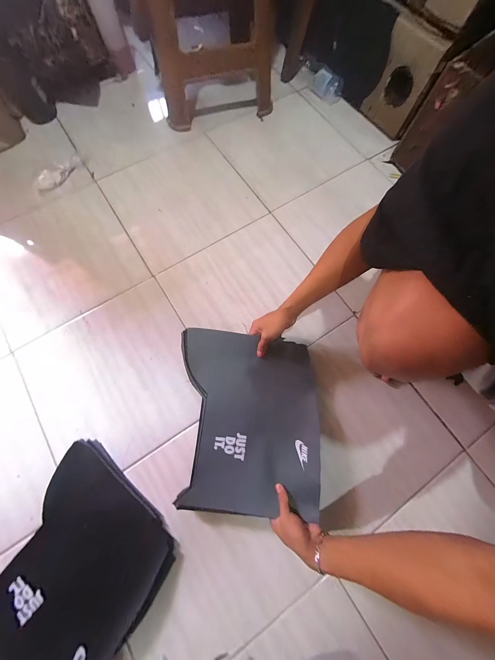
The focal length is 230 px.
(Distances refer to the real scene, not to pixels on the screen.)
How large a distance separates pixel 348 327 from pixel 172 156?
0.765 metres

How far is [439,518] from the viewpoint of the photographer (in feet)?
1.561

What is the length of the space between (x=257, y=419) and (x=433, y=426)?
41.5 cm

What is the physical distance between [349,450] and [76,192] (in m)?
1.043

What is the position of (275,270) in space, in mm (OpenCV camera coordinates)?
(80, -172, 658)

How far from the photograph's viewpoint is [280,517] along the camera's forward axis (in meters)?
0.422

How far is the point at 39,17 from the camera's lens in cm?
64.6

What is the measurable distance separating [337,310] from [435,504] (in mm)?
470

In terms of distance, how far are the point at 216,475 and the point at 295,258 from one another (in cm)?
58.0

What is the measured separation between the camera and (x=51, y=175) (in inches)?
26.88

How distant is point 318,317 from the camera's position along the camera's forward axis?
60.9cm

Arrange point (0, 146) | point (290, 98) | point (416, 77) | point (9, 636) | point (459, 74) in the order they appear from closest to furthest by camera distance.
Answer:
point (9, 636) < point (459, 74) < point (416, 77) < point (0, 146) < point (290, 98)

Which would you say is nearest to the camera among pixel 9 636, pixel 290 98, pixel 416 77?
pixel 9 636

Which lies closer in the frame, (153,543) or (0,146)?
(153,543)

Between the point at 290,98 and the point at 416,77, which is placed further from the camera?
the point at 290,98

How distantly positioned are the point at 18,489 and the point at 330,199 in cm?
108.2

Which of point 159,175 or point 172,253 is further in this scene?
point 159,175

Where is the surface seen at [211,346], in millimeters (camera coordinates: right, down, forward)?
(-87, 40, 554)

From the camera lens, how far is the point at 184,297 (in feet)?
1.973

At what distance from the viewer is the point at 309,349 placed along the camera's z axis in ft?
1.897

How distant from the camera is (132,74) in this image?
82.9cm

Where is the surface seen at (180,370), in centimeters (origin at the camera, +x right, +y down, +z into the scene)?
(-16.9, 10.2, 57.6)

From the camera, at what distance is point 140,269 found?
655mm
